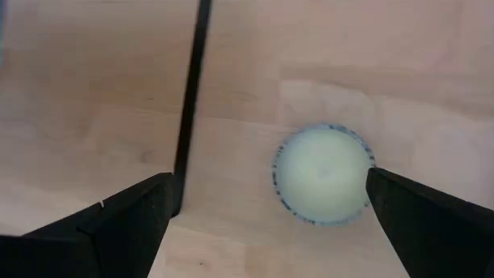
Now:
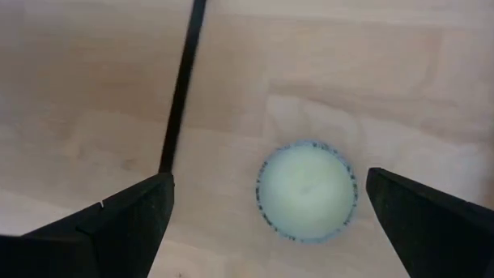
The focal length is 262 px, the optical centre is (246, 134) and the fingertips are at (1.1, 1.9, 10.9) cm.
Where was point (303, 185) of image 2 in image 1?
[321, 168]
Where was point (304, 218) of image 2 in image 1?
[322, 201]
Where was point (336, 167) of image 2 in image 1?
[354, 149]
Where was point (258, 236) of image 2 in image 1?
[277, 221]
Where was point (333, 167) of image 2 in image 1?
[351, 149]
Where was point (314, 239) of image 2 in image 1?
[334, 222]
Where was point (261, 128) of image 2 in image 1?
[276, 114]
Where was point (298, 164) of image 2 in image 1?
[315, 147]
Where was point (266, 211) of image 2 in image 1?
[283, 196]
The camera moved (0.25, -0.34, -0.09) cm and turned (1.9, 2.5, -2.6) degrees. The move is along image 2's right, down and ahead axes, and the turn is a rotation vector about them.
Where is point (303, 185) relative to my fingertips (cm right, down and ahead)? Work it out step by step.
Same point in image 1: (321, 168)
Lens distortion: small
With the camera's turn undone = (321, 168) rotated by (-1.9, -2.5, 2.6) degrees = (307, 180)
Disparity in y = 180 - 185 = -5 px, too small to triangulate
Depth by eye ≈ 15.9 cm
Right of the camera = (x - centre x) · depth / focal length = (303 - 246) · 15.9 / 262 = 3.5 cm
Down from the camera = (y - centre y) · depth / focal length = (185 - 134) · 15.9 / 262 = 3.1 cm
From the fingertips = (right, down, depth) - fingertips = (3.5, 3.1, 15.9) - (1.1, 1.9, 10.9) = (2.4, 1.2, 5.0) cm
Would the fingertips close on that exact spot? no
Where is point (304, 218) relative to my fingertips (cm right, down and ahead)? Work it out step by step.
Same point in image 1: (322, 201)
Lens distortion: small
With the camera's turn undone = (322, 201) rotated by (-1.9, -2.5, 2.6) degrees = (307, 213)
Disparity in y = 213 - 218 = -5 px, too small to triangulate
Depth by eye ≈ 15.8 cm
Right of the camera = (x - centre x) · depth / focal length = (304 - 246) · 15.8 / 262 = 3.5 cm
Down from the camera = (y - centre y) · depth / focal length = (218 - 134) · 15.8 / 262 = 5.1 cm
From the fingertips = (right, down, depth) - fingertips = (3.5, 5.1, 15.8) - (1.1, 1.9, 10.9) = (2.4, 3.2, 4.9) cm
Would the fingertips close on that exact spot? no
